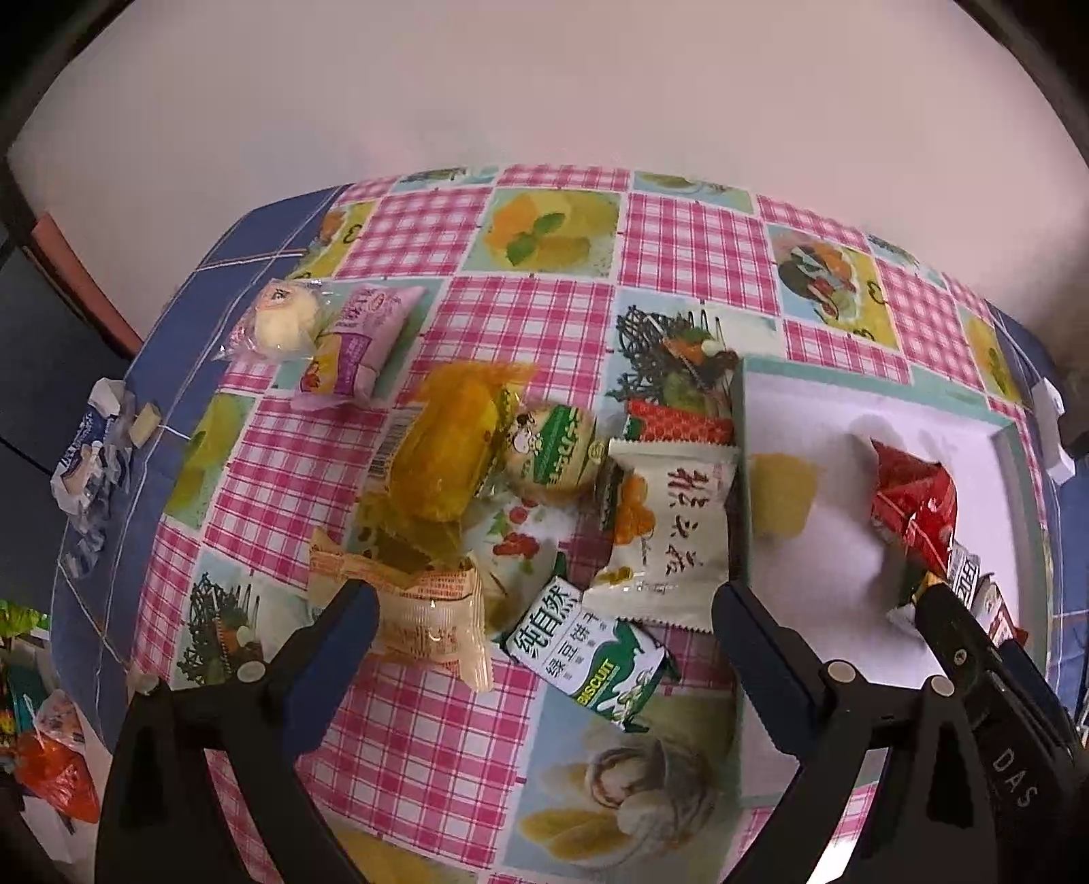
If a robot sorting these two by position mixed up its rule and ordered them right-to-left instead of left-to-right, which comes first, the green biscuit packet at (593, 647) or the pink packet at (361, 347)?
the green biscuit packet

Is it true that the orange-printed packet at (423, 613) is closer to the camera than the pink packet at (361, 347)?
yes

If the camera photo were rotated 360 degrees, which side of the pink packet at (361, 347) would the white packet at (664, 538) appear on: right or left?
right

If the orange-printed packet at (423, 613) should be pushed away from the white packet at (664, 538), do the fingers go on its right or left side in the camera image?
right

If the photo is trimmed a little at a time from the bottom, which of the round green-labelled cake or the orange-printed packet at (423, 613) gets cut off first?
the orange-printed packet

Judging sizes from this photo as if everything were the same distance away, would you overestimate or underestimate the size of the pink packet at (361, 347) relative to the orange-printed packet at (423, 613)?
underestimate

